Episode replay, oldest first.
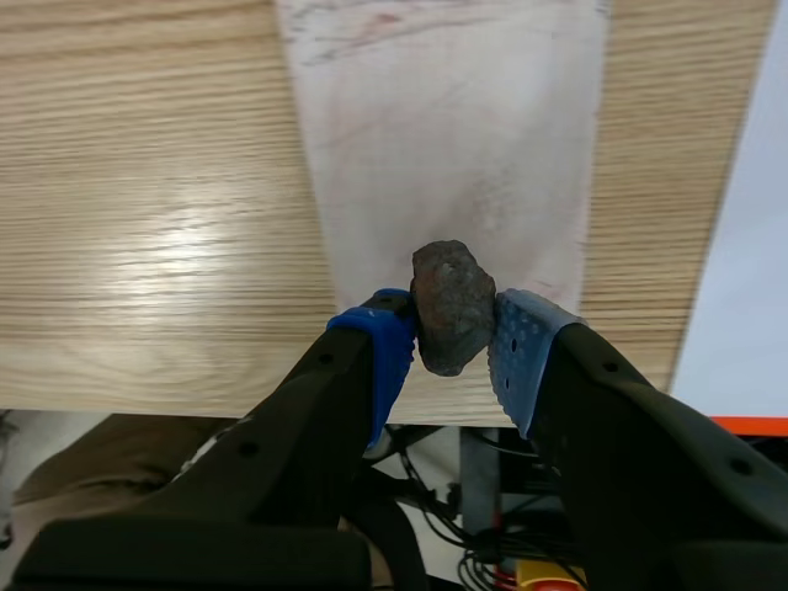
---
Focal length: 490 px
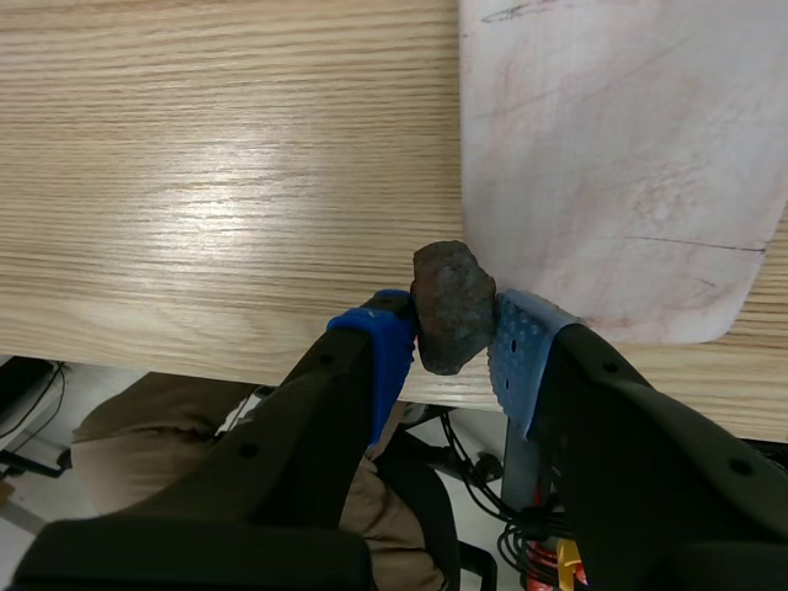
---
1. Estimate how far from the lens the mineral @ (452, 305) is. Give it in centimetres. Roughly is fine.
13 cm
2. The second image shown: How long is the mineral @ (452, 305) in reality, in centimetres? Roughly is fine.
3 cm
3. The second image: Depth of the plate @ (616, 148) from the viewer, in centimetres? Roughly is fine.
9 cm
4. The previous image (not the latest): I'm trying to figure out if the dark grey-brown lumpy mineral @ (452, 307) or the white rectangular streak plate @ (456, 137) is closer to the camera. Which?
The white rectangular streak plate
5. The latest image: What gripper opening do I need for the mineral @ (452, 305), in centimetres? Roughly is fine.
2 cm
